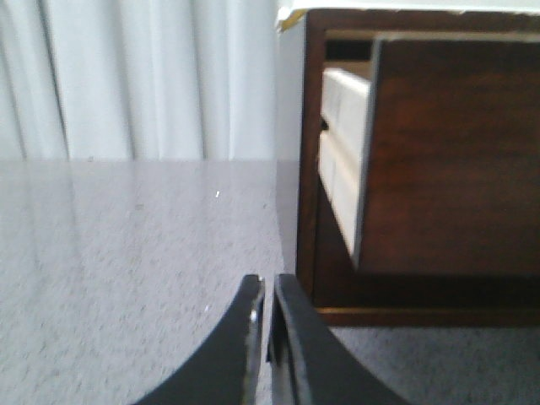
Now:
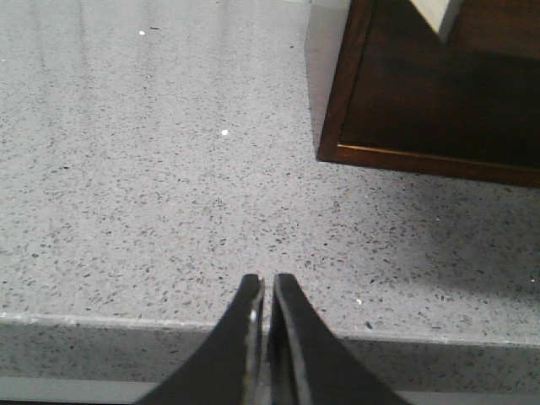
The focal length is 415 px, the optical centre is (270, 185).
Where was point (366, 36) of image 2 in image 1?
[317, 220]
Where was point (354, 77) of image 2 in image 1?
[314, 252]
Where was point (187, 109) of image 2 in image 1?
[171, 286]
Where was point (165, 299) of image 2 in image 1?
out of view
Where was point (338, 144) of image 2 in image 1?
hidden
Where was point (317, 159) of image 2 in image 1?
hidden
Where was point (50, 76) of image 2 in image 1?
[42, 270]
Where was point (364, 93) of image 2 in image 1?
[325, 264]
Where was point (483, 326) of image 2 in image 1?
out of view
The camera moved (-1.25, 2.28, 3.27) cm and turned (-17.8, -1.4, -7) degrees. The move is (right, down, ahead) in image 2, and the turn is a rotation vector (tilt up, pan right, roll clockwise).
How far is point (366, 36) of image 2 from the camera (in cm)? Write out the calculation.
Same point in image 1: (317, 220)
Lens distortion: small
With the camera's turn undone = (317, 220) rotated by (17.8, 1.4, 7) degrees = (332, 96)
Shift in y = 96 - 36 = 60 px
Pixels from centre = 96 - 185 = -89 px
Depth = (focal length * move down - pixels from centre * move ahead) / shift = (415 * 2.28 - (-89) * 3.27) / 60 = (946.2 - (-291.03)) / 60 = 1237.23 / 60 = 20.6 cm
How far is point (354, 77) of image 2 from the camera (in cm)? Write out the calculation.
Same point in image 1: (314, 252)
Lens distortion: small
With the camera's turn undone = (314, 252) rotated by (17.8, 1.4, 7) degrees = (324, 128)
Shift in y = 128 - 77 = 51 px
Pixels from centre = 128 - 185 = -57 px
Depth = (focal length * move down - pixels from centre * move ahead) / shift = (415 * 2.28 - (-57) * 3.27) / 51 = (946.2 - (-186.39)) / 51 = 1132.59 / 51 = 22.2 cm
